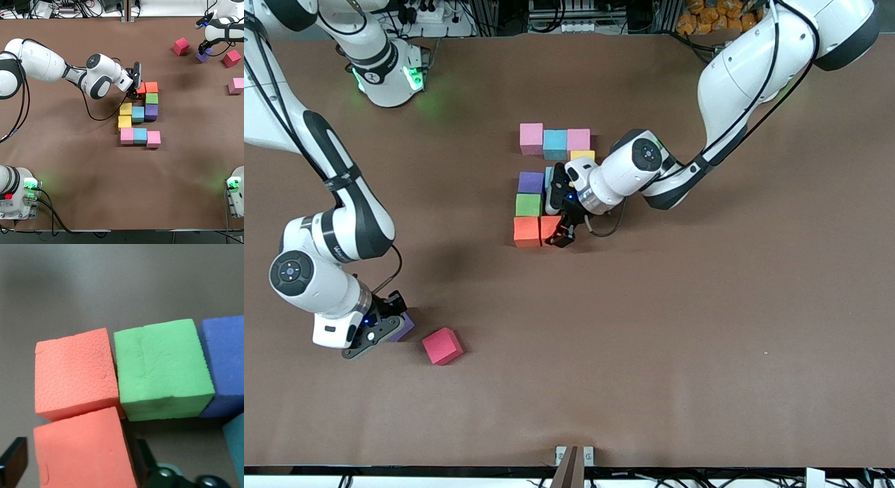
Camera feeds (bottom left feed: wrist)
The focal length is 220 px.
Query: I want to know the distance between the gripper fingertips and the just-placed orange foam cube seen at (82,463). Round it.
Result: approx 3 centimetres
